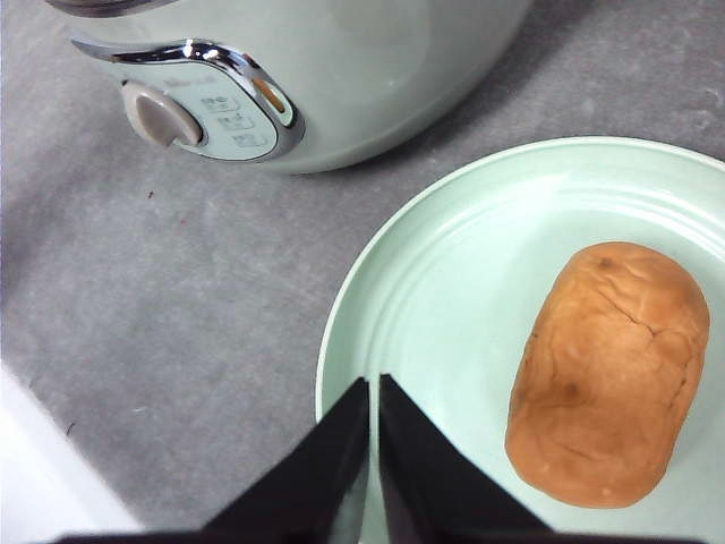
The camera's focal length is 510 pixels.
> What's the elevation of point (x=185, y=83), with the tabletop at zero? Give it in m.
0.104 m.
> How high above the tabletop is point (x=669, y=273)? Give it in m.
0.046 m.
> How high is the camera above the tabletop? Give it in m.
0.227 m.
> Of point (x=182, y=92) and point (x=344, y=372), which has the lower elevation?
Point (x=344, y=372).
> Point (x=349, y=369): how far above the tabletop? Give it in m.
0.016 m.
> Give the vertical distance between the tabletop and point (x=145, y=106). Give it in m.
0.097 m.
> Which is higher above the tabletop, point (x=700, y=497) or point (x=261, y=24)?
Point (x=261, y=24).
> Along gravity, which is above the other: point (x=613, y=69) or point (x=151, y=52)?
Point (x=151, y=52).
